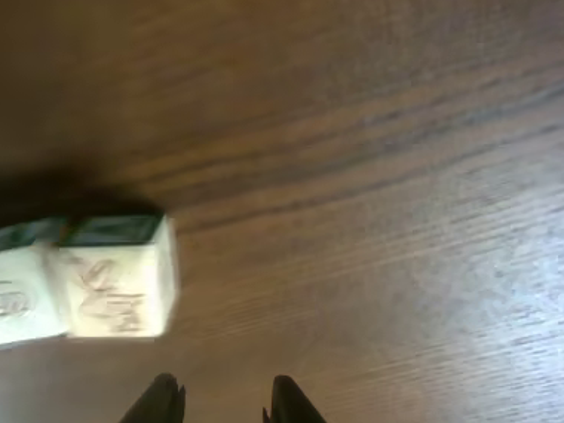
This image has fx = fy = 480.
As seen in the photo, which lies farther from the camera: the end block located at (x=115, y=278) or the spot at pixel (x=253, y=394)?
The spot at pixel (x=253, y=394)
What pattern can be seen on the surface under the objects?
It has dark, streaky wood grain lines running across it.
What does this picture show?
Two small white blocks with dark green tops sit side by side on a brown wooden surface, with the dark tips of a gripper at the bottom edge.
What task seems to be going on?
Picking up or lining up small blocks
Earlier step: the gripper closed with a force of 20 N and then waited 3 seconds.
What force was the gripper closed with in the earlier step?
The gripper was closed with a force of 20 N.
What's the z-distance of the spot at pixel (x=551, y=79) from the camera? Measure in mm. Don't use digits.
One hundred fifty millimetres
